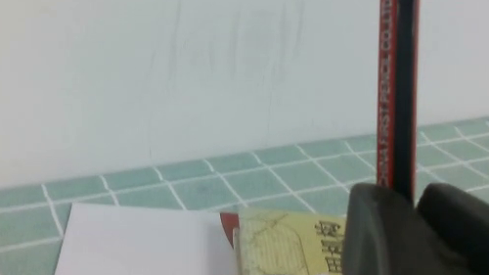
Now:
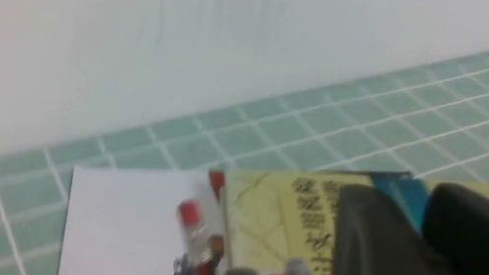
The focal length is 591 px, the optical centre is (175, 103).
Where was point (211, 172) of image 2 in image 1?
[223, 213]
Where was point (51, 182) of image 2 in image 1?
[46, 216]
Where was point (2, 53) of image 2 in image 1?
[4, 71]
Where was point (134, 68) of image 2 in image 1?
[143, 99]
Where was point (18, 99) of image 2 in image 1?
[17, 124]
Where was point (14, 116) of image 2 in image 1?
[12, 143]
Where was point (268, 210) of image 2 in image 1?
[287, 251]
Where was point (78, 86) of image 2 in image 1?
[83, 115]
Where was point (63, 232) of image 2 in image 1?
[55, 267]
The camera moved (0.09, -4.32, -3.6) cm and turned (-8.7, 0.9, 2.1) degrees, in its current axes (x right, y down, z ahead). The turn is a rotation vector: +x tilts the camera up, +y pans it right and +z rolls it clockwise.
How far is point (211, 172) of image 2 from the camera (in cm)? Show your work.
Same point in image 1: (223, 213)
Lens distortion: small
Without the rotation = (223, 213) rotated by (8.7, -0.9, -2.1) degrees = (215, 120)
Shift in y = 120 - 172 = -52 px
Pixels from centre = 120 - 103 = 17 px
Depth = (focal length · move down - pixels from centre · move ahead) / shift = (591 · (-4.32) - 17 · (-3.6)) / (-52) = (-2553.12 - (-61.2)) / (-52) = -2491.92 / (-52) = 47.9 cm
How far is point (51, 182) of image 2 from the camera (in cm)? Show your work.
Same point in image 1: (46, 216)
Lens distortion: small
Without the rotation = (46, 216) rotated by (8.7, -0.9, -2.1) degrees = (41, 130)
Shift in y = 130 - 182 = -52 px
Pixels from centre = 130 - 103 = 27 px
Depth = (focal length · move down - pixels from centre · move ahead) / shift = (591 · (-4.32) - 27 · (-3.6)) / (-52) = (-2553.12 - (-97.2)) / (-52) = -2455.92 / (-52) = 47.2 cm
